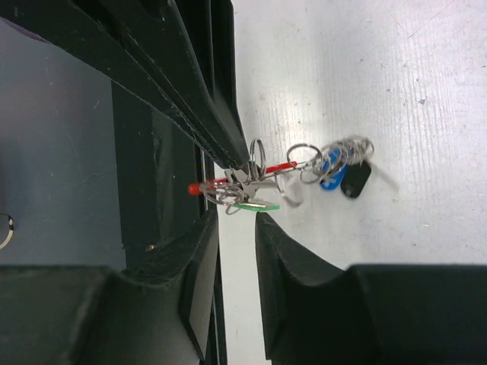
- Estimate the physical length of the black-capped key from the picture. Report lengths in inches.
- 1.5 inches.
